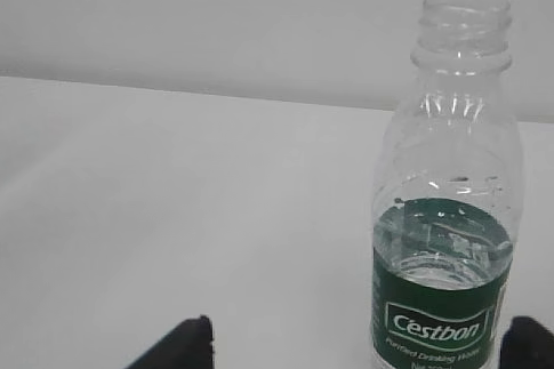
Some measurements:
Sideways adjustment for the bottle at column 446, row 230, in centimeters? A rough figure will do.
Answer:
3 centimeters to the right or so.
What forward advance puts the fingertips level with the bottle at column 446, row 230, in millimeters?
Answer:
The bottle at column 446, row 230 is 80 millimeters ahead.
